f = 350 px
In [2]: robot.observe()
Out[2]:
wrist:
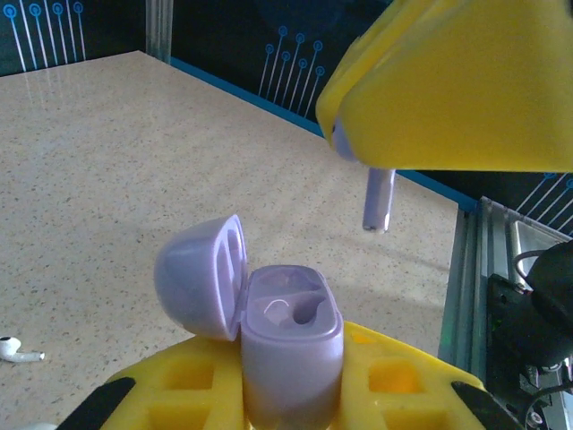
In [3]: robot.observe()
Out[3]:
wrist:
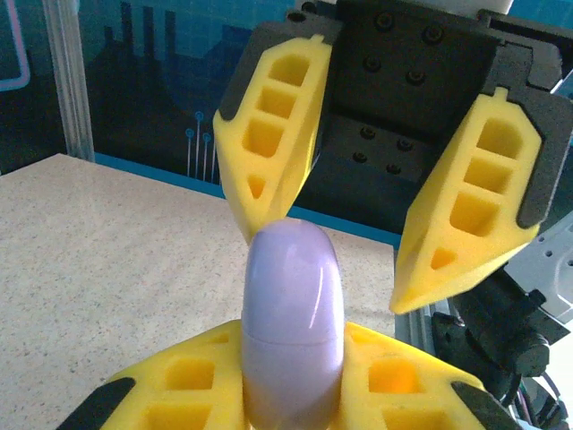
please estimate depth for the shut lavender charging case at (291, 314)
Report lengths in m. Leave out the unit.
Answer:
0.061
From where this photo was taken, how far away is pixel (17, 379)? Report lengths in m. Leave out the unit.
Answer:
0.325
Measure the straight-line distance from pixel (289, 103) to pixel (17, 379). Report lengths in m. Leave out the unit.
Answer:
0.386
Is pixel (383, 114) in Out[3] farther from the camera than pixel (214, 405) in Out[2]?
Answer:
Yes
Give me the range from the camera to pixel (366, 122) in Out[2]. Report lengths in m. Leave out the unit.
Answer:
0.068
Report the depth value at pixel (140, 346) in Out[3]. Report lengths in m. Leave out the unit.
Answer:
0.374
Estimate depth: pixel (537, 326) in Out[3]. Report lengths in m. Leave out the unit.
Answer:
0.307
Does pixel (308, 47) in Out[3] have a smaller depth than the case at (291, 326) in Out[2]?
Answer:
No
